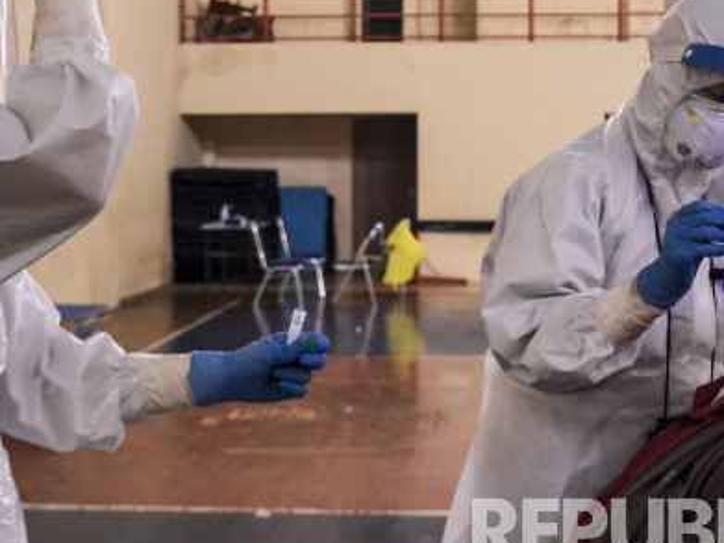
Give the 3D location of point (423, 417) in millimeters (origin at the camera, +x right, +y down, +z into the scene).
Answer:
(316, 755, 5365)

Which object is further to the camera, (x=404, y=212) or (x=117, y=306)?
(x=404, y=212)

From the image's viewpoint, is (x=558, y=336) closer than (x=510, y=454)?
Yes

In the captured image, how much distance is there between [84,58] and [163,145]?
32.9ft

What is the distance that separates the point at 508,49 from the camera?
11433mm

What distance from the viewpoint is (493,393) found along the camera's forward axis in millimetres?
1968

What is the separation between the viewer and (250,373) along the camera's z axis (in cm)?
156

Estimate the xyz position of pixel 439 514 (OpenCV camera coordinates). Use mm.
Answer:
(292, 910, 3892)

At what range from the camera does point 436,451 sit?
4743 mm

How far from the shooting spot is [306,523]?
3.78 metres

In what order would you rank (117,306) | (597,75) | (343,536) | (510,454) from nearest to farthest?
(510,454)
(343,536)
(117,306)
(597,75)

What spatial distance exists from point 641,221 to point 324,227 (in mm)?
10536

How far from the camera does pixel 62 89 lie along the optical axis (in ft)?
3.59

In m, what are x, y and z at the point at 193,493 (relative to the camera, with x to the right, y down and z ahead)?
(-0.67, 0.89, 4.14)

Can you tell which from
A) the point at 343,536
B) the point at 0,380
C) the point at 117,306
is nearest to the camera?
the point at 0,380

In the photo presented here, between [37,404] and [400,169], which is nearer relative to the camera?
[37,404]

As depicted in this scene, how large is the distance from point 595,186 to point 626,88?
9.98 metres

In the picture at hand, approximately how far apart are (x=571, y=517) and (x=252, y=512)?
234 centimetres

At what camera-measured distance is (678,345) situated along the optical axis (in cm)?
172

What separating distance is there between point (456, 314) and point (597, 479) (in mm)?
7340

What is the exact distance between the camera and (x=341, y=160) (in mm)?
12925

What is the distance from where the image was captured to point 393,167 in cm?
1302

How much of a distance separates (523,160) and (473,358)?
4929 millimetres
